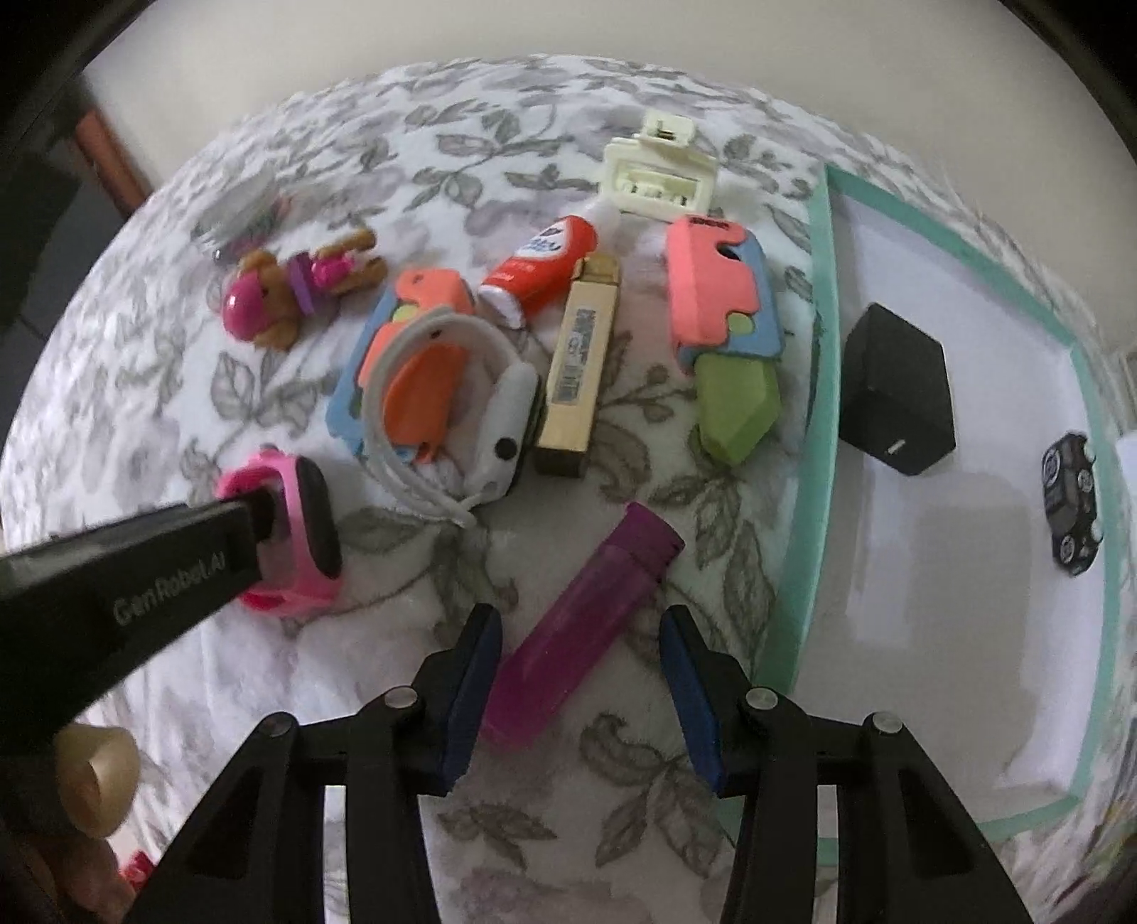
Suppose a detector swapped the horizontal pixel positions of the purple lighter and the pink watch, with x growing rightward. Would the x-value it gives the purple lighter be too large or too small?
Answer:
too small
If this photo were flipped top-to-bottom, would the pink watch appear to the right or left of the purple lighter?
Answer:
left
